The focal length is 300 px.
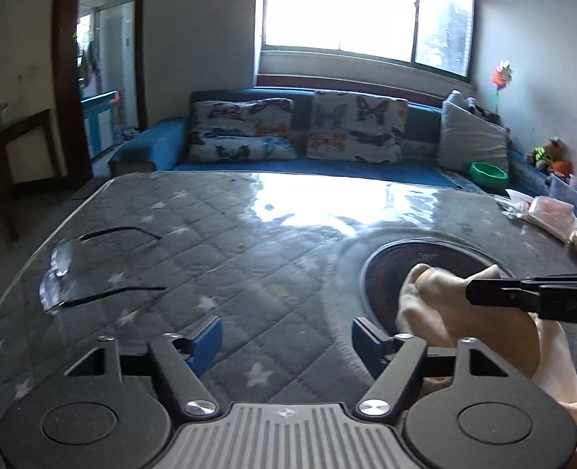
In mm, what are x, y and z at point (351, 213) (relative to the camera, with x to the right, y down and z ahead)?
(101, -34, 472)

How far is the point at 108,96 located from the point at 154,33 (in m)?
1.565

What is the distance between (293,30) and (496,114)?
190.4 centimetres

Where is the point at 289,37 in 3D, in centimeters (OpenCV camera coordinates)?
(0.6, -173.3, 221.2)

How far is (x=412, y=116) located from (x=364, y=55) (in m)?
0.935

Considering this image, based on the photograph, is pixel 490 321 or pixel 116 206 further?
pixel 116 206

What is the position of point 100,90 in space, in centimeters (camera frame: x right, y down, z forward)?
(-247.2, -194.5, 303.7)

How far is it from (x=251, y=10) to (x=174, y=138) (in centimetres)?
98.8

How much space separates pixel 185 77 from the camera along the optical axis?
1.710 metres

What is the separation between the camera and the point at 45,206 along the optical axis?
6.102ft

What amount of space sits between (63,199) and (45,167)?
0.405 m

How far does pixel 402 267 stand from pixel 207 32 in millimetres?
1921

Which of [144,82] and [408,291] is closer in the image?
[408,291]

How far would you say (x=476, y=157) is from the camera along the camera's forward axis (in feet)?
5.540

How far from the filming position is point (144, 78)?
1.684 meters

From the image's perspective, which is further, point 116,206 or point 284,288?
point 116,206

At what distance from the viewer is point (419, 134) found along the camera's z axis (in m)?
1.803

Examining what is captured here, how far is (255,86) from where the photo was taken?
1.853m

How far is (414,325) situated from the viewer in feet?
0.887

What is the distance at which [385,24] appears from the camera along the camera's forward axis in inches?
83.23

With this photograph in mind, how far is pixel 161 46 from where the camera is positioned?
1576mm

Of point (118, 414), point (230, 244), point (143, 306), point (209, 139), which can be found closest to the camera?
point (118, 414)

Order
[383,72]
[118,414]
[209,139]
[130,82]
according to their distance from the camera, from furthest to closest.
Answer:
[130,82] > [383,72] > [209,139] > [118,414]
